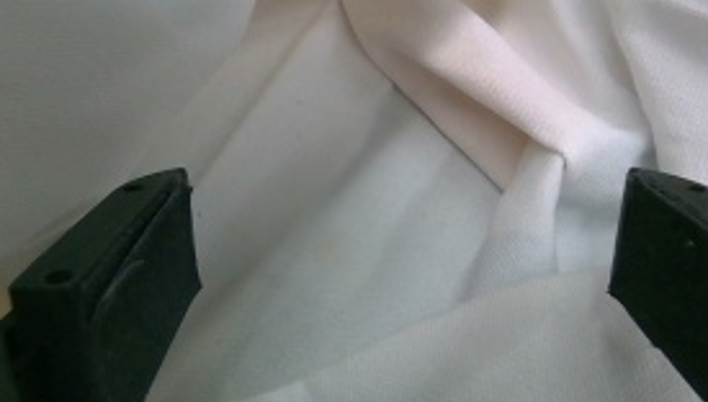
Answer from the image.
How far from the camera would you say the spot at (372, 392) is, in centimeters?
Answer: It's 12.1 centimeters away.
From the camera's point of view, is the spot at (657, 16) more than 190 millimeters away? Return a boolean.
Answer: false
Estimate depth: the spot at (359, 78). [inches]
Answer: The depth is 7.6 inches.
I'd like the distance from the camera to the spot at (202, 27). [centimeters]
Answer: Looks like 12.3 centimeters.
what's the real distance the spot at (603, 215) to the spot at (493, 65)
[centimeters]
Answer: About 5.5 centimeters.
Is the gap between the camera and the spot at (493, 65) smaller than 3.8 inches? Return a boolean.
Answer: false
